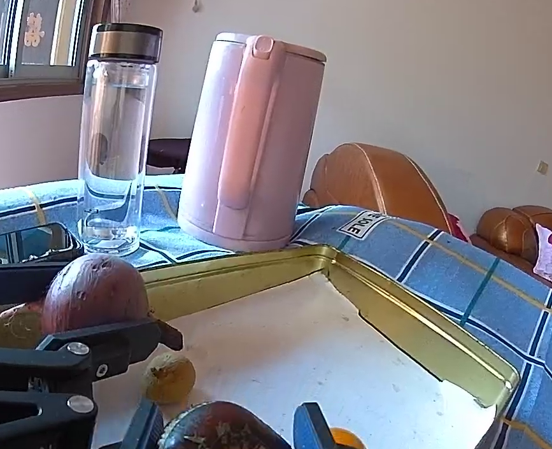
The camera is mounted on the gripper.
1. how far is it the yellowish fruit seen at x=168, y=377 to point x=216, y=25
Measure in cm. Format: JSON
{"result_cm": 245.8}
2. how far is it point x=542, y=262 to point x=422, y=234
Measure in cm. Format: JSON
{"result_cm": 208.9}
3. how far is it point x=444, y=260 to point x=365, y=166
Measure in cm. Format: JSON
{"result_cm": 105.9}
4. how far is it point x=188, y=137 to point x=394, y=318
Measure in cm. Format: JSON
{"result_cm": 235.6}
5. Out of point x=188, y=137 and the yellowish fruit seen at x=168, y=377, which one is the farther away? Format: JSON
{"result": "point x=188, y=137"}
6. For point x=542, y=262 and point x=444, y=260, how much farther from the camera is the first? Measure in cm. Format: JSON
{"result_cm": 154.9}
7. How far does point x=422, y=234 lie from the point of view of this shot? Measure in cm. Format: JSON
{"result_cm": 42.4}
